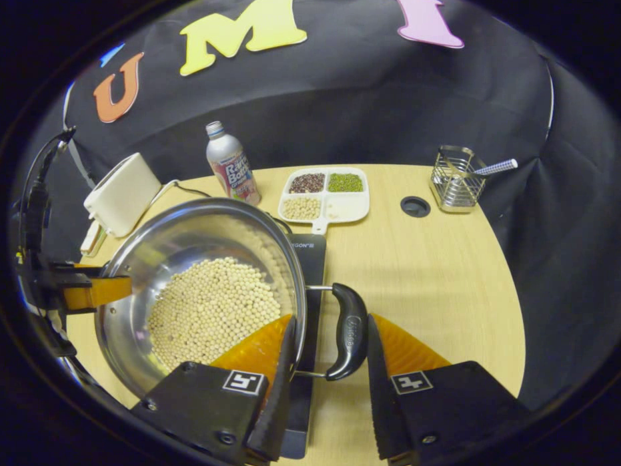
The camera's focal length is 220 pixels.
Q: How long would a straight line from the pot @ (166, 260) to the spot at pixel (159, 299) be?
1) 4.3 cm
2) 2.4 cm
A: 1)
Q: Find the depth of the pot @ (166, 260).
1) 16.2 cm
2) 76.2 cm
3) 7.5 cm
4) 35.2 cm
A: 1)
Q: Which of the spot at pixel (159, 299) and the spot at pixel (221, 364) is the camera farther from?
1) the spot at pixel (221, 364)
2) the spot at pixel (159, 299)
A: 2)
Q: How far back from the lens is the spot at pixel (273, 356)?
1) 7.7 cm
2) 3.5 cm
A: 1)
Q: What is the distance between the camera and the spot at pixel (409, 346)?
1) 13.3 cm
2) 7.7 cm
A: 2)
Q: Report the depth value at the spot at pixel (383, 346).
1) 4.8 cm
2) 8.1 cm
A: 2)
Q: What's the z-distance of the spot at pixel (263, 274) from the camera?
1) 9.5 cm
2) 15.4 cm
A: 2)
